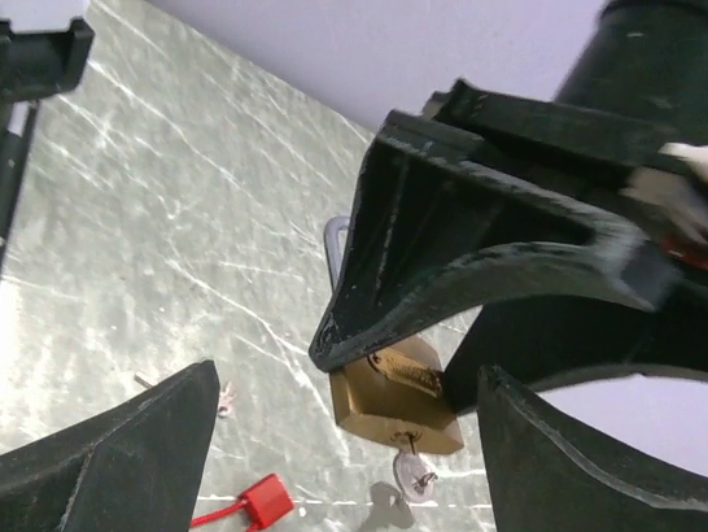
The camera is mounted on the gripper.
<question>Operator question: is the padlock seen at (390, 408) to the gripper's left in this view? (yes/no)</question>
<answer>No.</answer>
